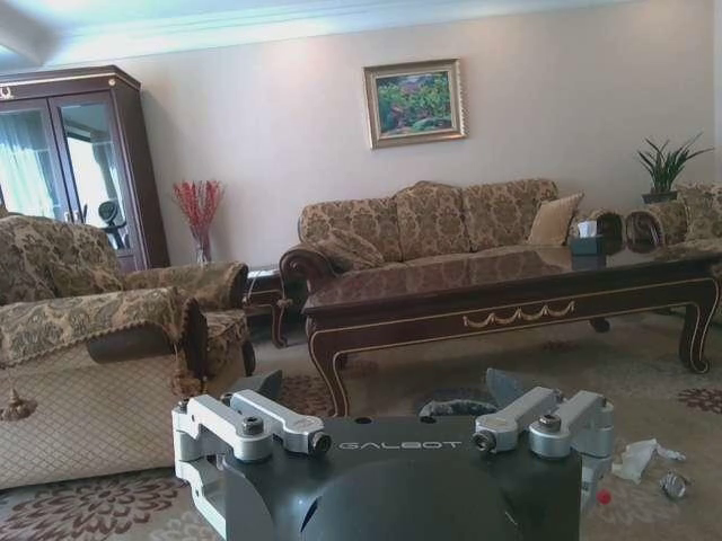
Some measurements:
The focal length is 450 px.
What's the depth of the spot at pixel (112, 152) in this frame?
approx. 324 centimetres

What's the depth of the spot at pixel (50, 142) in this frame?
approx. 318 centimetres

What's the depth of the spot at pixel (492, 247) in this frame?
approx. 349 centimetres

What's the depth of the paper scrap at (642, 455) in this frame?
approx. 130 centimetres

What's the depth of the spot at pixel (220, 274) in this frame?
approx. 230 centimetres

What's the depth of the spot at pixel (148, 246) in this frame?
approx. 335 centimetres

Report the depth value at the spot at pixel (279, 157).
approx. 369 centimetres

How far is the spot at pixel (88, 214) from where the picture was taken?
approx. 331 centimetres

